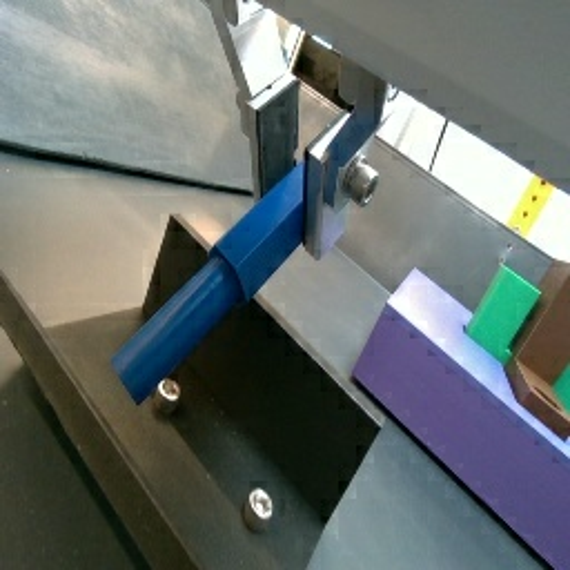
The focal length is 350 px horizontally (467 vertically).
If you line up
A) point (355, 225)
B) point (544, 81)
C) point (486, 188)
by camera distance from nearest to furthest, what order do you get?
1. point (544, 81)
2. point (355, 225)
3. point (486, 188)

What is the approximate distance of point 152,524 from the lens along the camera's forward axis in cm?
7.5

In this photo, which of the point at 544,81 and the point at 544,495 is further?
the point at 544,495

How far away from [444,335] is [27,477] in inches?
10.13

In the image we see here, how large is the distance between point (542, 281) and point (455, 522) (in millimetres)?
212

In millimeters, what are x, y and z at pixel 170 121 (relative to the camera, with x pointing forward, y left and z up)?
(377, 118, 134)

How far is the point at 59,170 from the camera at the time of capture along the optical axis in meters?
0.26

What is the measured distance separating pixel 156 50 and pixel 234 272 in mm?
339

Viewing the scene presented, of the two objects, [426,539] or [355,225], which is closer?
[426,539]

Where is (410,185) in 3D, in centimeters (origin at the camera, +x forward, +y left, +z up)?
(52.8, -20.1, 11.3)

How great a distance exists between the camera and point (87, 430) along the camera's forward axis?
8.5 centimetres

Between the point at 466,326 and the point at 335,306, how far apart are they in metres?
0.13

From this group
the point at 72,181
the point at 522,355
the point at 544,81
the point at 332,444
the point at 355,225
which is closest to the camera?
the point at 544,81

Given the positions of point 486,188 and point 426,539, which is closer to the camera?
point 426,539

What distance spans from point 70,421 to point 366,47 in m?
0.10

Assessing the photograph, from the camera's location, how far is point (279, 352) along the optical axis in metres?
0.15

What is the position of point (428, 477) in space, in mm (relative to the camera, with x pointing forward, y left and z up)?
(223, -97, -94)

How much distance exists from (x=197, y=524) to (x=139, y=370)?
0.04m

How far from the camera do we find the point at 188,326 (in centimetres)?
11.7

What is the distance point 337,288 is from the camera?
0.41 meters

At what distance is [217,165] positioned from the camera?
0.44m

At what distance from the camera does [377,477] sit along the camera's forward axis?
0.640ft

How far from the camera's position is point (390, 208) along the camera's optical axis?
0.54 meters
